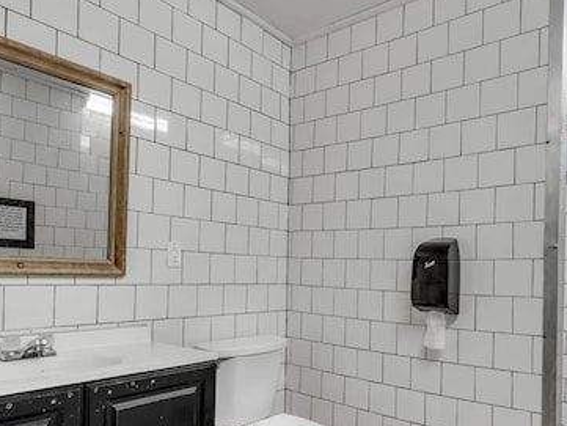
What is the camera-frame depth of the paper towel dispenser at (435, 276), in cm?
213.7
